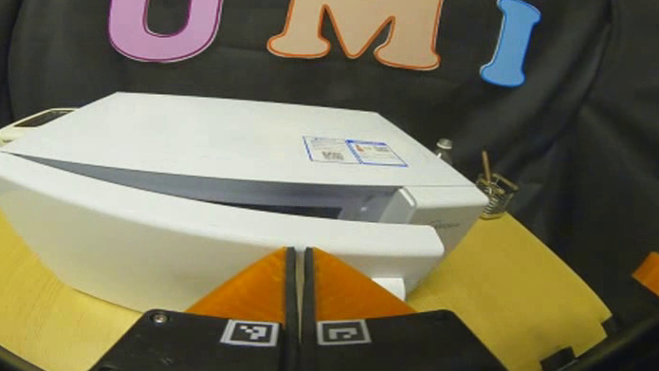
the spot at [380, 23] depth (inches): 19.7
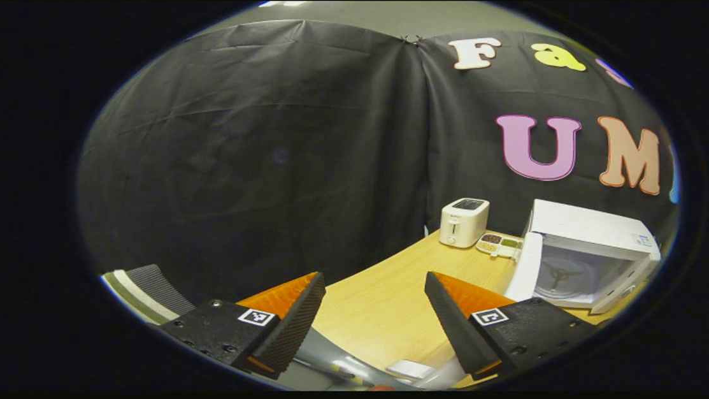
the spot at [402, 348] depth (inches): 10.0
